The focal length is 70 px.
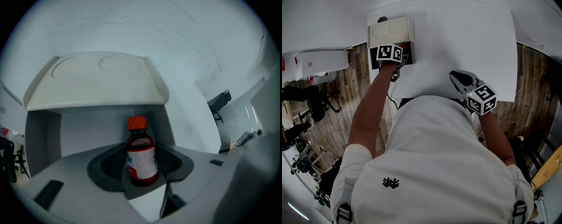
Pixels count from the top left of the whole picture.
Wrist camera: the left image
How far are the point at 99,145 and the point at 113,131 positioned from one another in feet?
0.114

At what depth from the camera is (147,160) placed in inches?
3.03

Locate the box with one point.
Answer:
(74,131)

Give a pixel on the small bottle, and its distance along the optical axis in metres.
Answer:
[142,164], 0.075 metres

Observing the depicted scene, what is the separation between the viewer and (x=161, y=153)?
0.246ft

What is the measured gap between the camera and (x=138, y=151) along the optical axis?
79mm

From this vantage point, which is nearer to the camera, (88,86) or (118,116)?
(88,86)

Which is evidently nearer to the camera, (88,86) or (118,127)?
(88,86)

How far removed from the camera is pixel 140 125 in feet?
0.312

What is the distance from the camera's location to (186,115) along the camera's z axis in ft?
0.655

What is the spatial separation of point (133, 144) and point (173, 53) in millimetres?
392

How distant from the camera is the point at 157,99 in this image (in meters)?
0.087

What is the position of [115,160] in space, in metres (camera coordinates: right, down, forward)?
(-0.029, 0.058, 0.064)

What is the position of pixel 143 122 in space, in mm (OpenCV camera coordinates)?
(4, 16, 97)

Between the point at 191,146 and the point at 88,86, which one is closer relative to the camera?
the point at 88,86

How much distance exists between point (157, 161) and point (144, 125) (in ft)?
0.196

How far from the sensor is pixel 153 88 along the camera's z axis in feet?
0.308

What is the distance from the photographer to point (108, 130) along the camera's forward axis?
0.108 m
